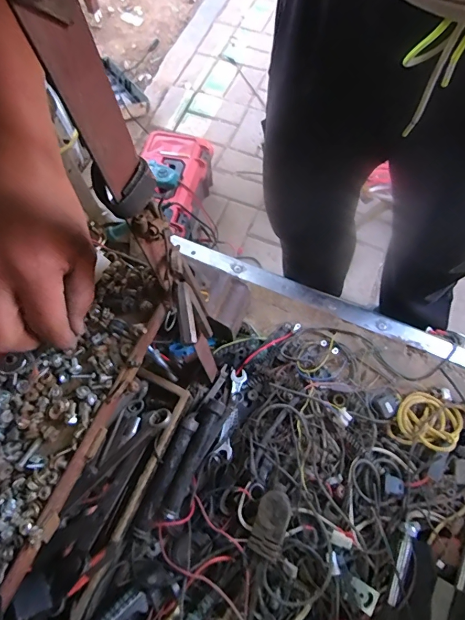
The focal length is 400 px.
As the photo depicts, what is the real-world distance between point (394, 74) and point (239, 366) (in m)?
0.49

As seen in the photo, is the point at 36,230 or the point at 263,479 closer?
the point at 36,230

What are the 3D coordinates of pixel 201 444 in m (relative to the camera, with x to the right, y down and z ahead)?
(-0.047, 0.208, 0.633)

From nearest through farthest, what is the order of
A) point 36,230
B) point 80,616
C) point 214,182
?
point 36,230 → point 80,616 → point 214,182

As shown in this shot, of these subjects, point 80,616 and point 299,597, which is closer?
point 80,616

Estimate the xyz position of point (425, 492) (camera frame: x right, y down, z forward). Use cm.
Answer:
(30.5, 28.5, 62.9)

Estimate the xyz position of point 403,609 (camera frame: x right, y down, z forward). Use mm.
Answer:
(235, 408, 557)

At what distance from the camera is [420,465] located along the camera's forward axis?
0.64 m

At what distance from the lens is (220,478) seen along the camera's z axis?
2.038ft

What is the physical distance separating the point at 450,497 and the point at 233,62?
147.9 cm

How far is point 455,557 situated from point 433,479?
4.08 inches

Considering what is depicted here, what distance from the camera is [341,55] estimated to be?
407mm

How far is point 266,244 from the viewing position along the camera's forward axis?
1136 millimetres

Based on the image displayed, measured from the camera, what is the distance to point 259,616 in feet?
1.84

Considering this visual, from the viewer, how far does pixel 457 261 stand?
62.8cm

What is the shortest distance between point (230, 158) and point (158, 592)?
1125mm

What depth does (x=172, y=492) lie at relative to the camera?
0.60m

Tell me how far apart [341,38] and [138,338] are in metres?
0.36

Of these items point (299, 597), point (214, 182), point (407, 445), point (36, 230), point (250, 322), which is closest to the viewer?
point (36, 230)

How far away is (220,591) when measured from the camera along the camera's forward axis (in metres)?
0.56

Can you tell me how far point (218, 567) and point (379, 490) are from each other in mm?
262

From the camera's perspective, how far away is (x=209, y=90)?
1337 mm
